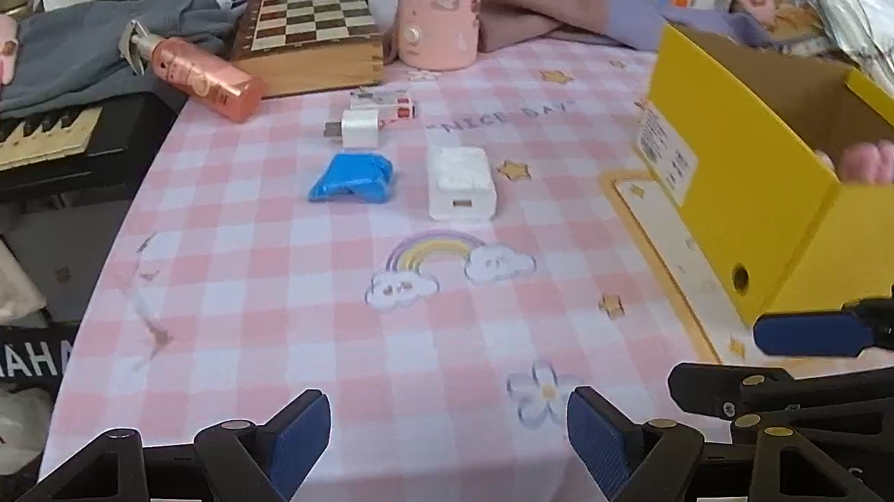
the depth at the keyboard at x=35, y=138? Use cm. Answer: around 39.7 centimetres
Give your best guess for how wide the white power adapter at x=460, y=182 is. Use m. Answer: around 0.044 metres
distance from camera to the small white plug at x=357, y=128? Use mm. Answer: around 395 millimetres
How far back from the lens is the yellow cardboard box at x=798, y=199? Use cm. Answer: around 24.5 centimetres
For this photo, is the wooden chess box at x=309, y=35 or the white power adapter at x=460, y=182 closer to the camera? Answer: the white power adapter
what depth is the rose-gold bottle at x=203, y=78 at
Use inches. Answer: around 16.0 inches
